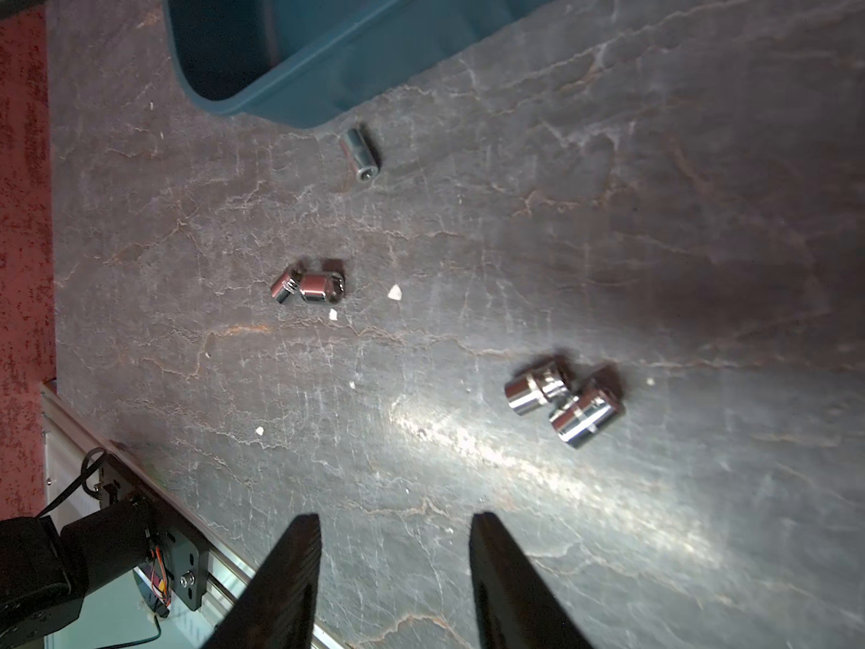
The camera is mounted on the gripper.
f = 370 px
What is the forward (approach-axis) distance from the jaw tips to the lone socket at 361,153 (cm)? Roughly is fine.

16 cm

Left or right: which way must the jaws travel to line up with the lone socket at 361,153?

left

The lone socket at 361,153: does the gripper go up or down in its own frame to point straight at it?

up

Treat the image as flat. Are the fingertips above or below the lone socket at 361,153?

below

